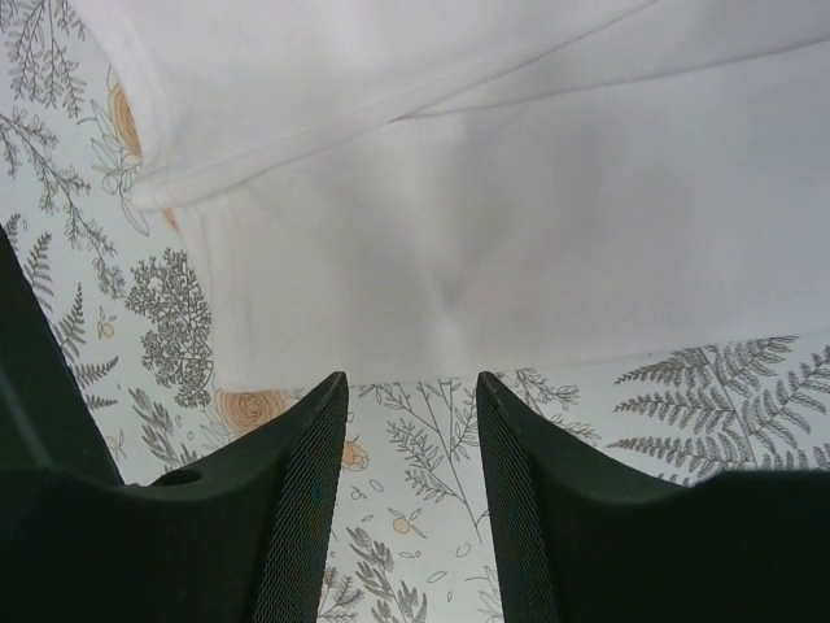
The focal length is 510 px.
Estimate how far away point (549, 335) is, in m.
0.212
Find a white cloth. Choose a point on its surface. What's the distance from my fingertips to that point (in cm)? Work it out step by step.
Where the fingertips would meet: at (410, 383), depth ≈ 14.9 cm
White cloth: at (636, 208), depth ≈ 18.9 cm
Ahead = object depth − fingertip depth = 18.9 − 14.9 = 4.0 cm
Right of the fingertips ≈ 8.4 cm
Down from the fingertips ≈ -6.0 cm
Straight-line distance = √(ahead² + right² + down²) = √(4.0² + 8.4² + (-6.0)²) = 11.1 cm
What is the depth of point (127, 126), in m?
0.231
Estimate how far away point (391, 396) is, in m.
0.240
